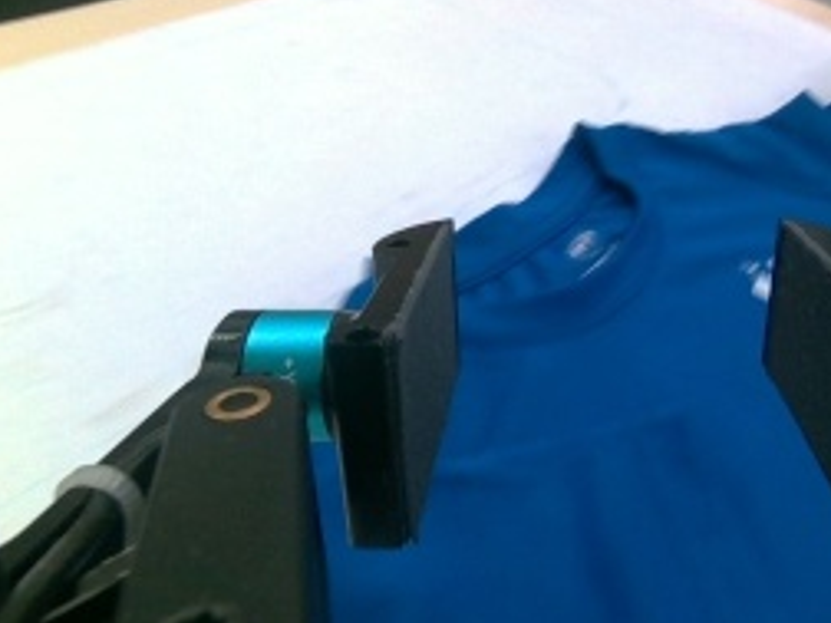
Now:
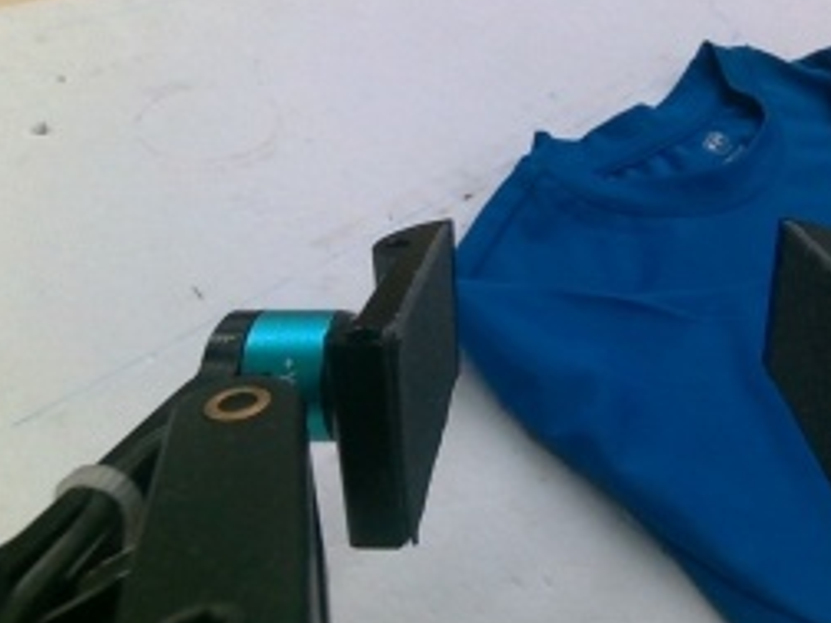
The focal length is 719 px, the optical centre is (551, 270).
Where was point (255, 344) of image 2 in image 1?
on the gripper
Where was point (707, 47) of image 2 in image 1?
[580, 129]
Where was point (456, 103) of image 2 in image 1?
[296, 215]
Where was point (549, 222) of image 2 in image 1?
hidden
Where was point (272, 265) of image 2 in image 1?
[37, 453]
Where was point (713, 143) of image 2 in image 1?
[582, 244]
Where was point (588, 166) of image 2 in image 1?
hidden
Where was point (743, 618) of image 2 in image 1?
out of view
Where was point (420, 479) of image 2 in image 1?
on the gripper
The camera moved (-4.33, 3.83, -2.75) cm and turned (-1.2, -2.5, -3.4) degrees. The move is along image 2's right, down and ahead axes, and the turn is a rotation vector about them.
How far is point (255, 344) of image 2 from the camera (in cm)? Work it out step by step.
Match in image 1: it moves with the camera, so can't triangulate
Estimated depth ≈ 8.3 cm
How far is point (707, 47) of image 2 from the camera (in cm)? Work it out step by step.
Match in image 1: (580, 129)
Lens distortion: small
With the camera's turn undone = (580, 129) rotated by (1.2, 2.5, 3.4) degrees = (621, 116)
Parallax in x = 621 - 707 = -86 px
Pixels from centre = 621 - 551 = 70 px
Depth = (focal length × move right - pixels from centre × move ahead) / parallax = (719 × (-4.33) - 70 × (-2.75)) / (-86) = (-3113.27 - (-192.5)) / (-86) = -2920.77 / (-86) = 34.0 cm
